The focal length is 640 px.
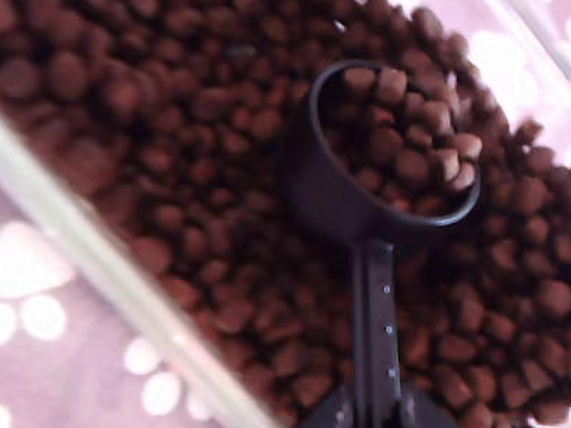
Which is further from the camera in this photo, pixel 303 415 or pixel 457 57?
pixel 457 57

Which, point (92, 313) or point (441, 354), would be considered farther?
point (92, 313)

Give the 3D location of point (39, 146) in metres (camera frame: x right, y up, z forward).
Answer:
(-0.050, 0.013, 0.139)

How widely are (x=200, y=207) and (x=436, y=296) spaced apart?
65 mm

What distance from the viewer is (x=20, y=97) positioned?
0.14 metres

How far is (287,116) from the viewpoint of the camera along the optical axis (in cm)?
18.3

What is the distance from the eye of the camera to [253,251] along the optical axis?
0.17 metres

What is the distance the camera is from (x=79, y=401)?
173 millimetres

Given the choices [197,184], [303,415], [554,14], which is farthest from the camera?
[554,14]

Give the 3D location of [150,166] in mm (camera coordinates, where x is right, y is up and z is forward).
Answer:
(-31, 11, 158)

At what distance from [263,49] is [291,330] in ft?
0.27

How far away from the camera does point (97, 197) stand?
152mm

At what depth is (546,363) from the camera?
0.15 meters

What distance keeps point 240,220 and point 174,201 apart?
18 mm

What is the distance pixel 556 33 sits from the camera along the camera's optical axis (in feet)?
0.78

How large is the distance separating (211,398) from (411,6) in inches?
5.73

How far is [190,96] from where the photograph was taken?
172 millimetres

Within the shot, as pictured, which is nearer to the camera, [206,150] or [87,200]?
[87,200]

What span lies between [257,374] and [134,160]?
58mm

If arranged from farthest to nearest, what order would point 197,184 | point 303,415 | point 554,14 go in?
point 554,14, point 197,184, point 303,415

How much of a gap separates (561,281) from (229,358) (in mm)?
84

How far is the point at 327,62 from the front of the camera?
0.19 metres

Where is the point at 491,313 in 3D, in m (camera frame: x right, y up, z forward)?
(0.052, -0.025, 0.158)
